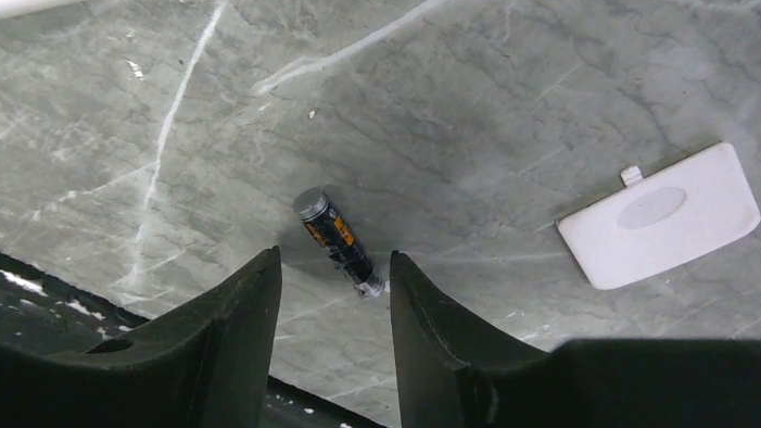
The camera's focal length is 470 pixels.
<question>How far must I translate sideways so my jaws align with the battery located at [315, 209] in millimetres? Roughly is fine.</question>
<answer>Left by 5 millimeters</answer>
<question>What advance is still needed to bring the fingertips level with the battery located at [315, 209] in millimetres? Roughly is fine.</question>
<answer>5 millimeters</answer>
